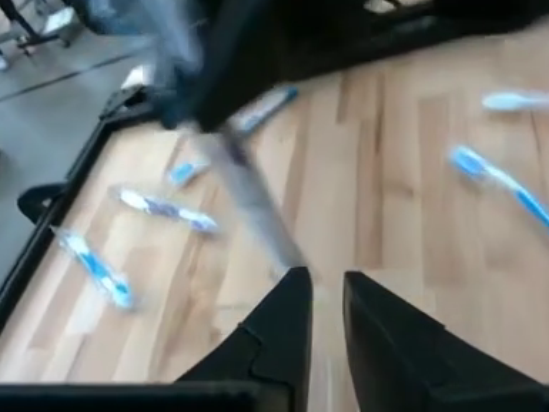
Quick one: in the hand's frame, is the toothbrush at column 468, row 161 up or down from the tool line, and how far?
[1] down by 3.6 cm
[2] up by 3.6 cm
1
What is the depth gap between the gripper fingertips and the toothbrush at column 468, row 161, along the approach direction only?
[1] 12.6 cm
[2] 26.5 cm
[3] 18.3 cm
2
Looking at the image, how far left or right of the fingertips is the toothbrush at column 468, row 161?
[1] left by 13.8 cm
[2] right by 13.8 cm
2
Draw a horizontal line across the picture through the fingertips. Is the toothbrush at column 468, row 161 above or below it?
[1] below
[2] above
2
